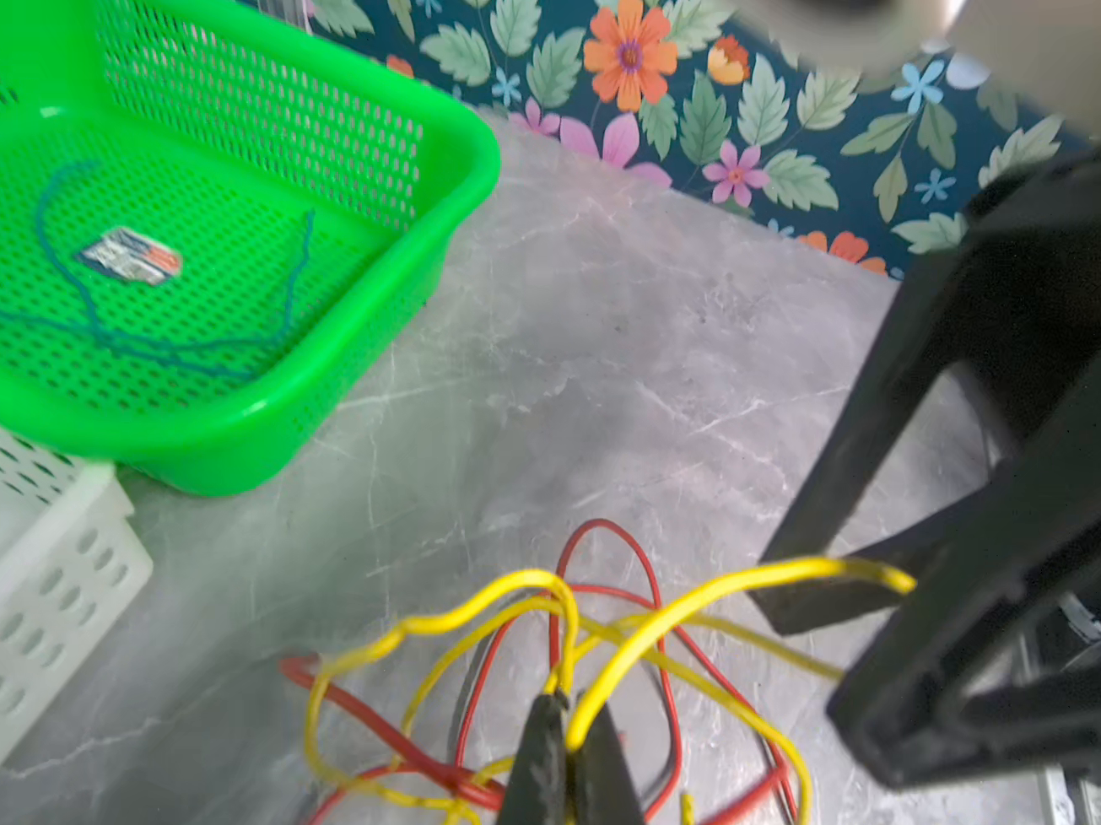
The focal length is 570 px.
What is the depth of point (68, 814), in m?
0.195
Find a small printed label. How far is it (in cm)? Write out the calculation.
Location: (132, 255)
Opposite edges: (95, 242), (173, 277)
Apparent size = sqrt((173 - 95)**2 + (277 - 242)**2) = 85 px
True size ~ 5.4 cm
Depth = focal length * true size / apparent size = 570 * 5.4 / 85 = 36.2 cm
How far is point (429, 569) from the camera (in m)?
0.272
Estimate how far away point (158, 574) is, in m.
0.247
